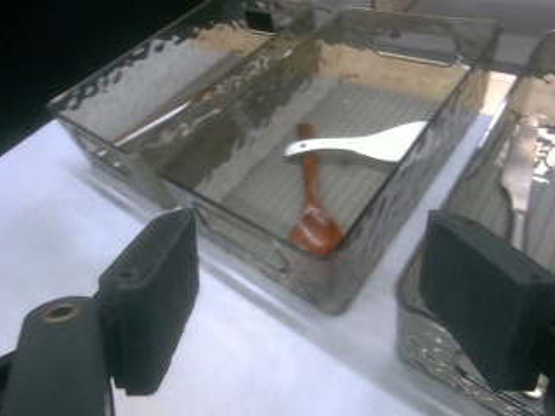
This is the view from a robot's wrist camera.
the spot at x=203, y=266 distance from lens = 0.31 m
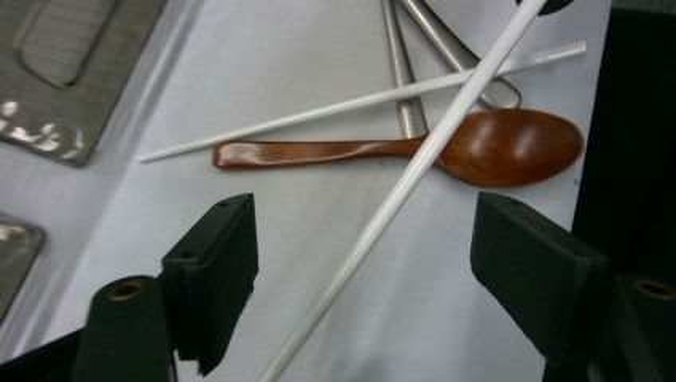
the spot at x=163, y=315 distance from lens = 0.06 m
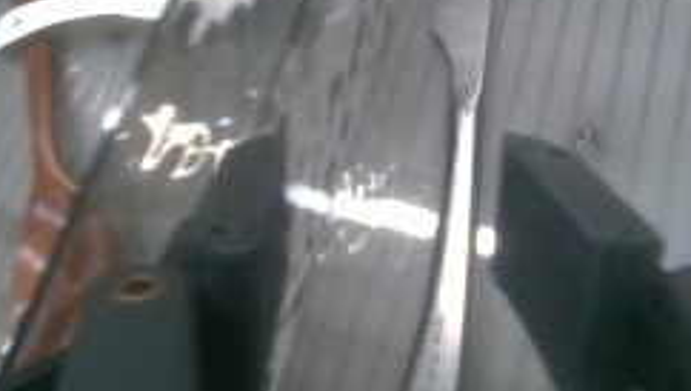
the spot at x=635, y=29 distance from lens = 0.21 m
